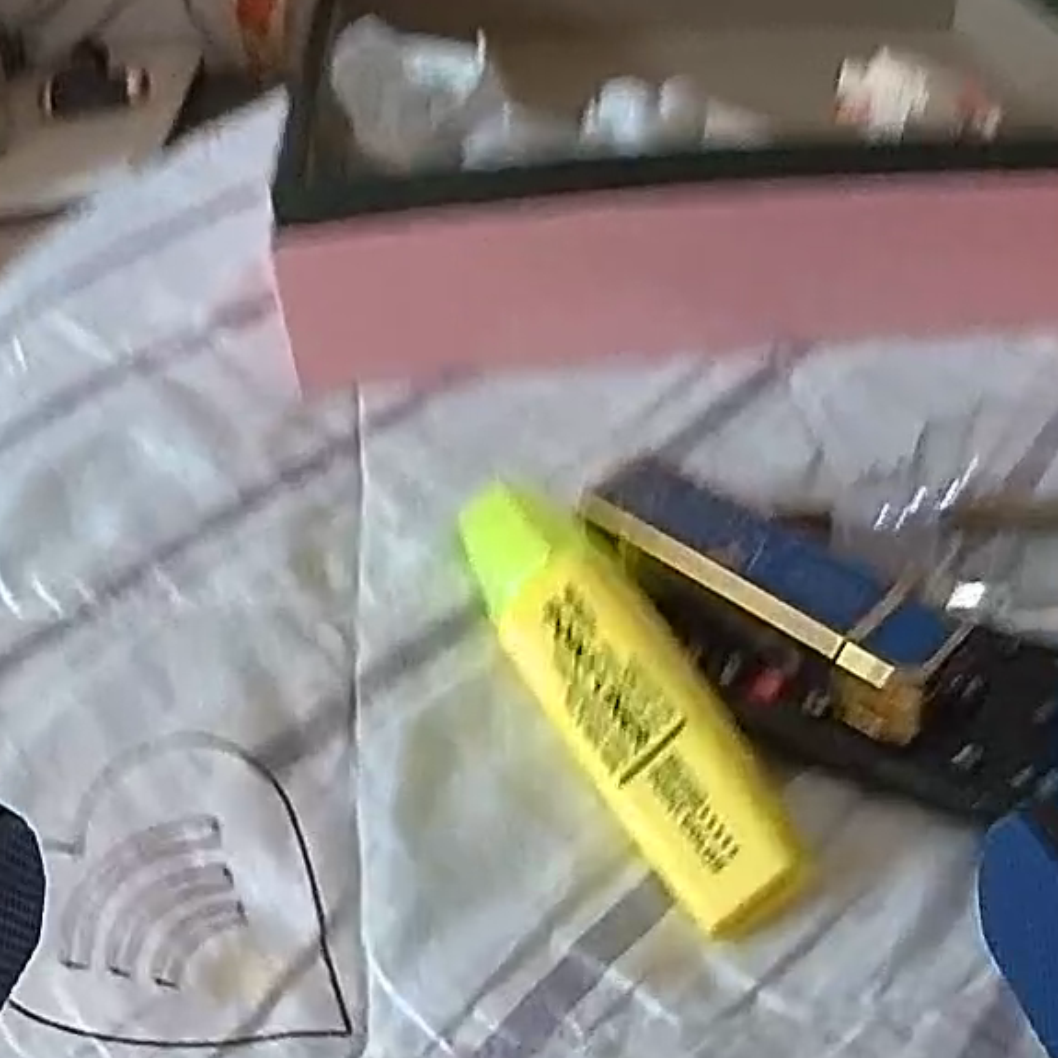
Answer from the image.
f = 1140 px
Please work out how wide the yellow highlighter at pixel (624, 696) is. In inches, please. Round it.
1 in
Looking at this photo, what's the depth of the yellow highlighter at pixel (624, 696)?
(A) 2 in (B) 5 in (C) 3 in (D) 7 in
(D) 7 in
